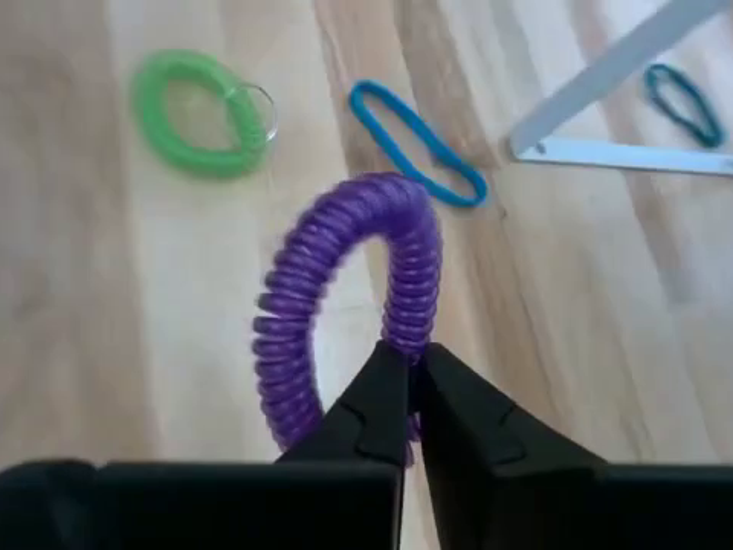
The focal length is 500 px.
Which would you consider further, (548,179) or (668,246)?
(668,246)

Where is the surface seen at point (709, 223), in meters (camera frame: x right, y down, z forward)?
(0.216, -0.032, 0.311)

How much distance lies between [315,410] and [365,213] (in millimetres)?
39

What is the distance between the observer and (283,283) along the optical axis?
0.288 feet

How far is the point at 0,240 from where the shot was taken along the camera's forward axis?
15.8 centimetres

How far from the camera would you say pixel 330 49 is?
0.759ft

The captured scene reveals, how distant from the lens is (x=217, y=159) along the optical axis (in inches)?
7.50

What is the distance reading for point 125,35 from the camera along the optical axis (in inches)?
7.62

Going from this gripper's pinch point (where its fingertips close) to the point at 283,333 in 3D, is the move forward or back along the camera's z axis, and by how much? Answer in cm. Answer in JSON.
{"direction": "back", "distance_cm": 2.0}

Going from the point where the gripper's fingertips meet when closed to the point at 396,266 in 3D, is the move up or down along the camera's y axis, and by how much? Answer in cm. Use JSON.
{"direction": "up", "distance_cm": 2.1}

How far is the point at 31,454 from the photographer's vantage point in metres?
0.145

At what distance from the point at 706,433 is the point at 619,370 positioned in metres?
0.064

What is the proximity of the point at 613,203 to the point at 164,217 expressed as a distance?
235 mm

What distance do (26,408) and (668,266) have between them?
0.310 m

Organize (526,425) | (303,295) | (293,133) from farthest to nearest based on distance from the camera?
(293,133)
(303,295)
(526,425)

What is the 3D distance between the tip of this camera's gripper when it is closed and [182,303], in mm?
100

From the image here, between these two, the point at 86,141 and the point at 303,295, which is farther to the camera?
the point at 86,141

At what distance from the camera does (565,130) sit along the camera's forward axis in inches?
11.04

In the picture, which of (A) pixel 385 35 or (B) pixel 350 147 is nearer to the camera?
(B) pixel 350 147

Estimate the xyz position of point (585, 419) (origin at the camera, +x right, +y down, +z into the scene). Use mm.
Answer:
(102, 67, 230)

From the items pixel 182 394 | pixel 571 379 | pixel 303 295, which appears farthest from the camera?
pixel 571 379

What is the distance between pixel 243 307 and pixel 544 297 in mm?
143

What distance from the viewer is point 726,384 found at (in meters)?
0.275

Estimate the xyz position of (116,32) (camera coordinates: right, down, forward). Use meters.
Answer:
(-0.097, -0.094, 0.192)

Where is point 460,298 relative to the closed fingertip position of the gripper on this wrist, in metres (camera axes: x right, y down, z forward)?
(0.031, -0.008, 0.112)

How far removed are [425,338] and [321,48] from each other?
0.584ft

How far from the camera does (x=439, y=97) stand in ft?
0.819
